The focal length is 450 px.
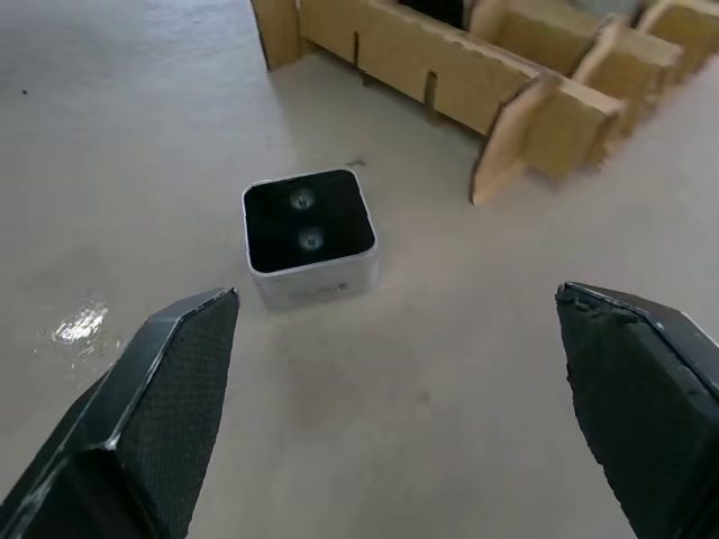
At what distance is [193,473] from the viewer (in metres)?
0.07

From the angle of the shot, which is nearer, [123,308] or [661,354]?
[661,354]

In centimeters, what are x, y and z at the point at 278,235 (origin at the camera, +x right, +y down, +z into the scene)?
(-2.4, -1.0, 14.3)

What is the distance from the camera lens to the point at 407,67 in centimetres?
19.0

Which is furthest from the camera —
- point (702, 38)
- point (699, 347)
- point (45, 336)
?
point (702, 38)

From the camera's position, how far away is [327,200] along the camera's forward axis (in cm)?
15.1

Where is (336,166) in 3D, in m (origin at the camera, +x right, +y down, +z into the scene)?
(-0.008, -0.044, 0.192)

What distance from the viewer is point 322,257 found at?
13.8 centimetres

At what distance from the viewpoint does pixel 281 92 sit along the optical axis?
0.22 meters

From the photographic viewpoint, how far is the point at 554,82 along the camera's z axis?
15.2 cm

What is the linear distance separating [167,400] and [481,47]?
0.17 m

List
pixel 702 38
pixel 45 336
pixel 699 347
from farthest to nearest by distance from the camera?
pixel 702 38
pixel 45 336
pixel 699 347

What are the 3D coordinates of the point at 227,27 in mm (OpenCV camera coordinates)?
(-76, -144, 263)

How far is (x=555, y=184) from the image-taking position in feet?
0.59

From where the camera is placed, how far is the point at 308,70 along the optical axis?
0.770 ft

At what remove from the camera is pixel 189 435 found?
0.243 ft

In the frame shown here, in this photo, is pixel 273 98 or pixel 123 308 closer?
pixel 123 308

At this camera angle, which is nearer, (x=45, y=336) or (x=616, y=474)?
(x=616, y=474)

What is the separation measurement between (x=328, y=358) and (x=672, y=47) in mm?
178

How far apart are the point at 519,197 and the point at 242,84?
5.90 inches

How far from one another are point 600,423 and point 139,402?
0.258 ft

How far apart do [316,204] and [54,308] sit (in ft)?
0.32
